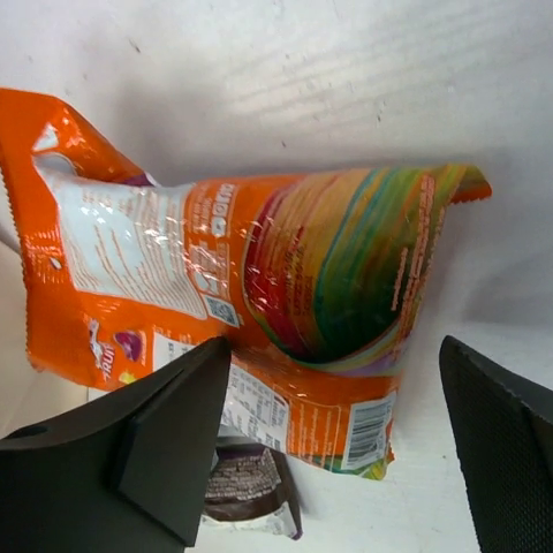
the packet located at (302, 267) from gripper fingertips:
3.4 centimeters
